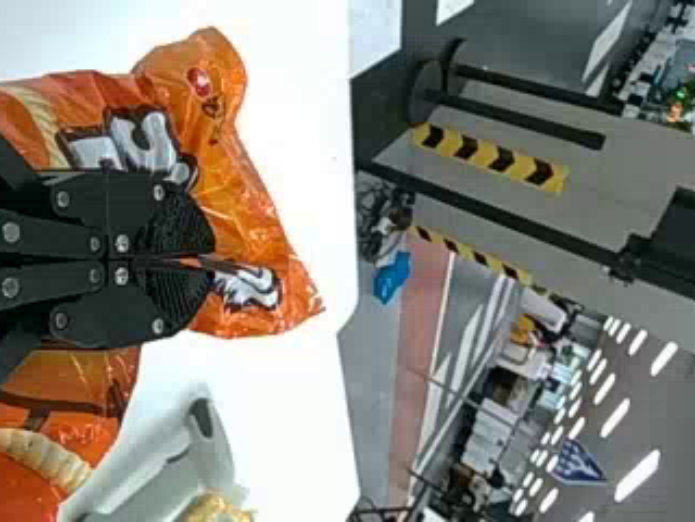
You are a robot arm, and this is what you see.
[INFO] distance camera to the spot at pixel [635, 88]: 8.13 m
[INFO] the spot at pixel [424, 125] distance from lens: 2.43 m
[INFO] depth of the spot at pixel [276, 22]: 0.40 m
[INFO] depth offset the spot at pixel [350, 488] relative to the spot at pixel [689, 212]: 0.23 m
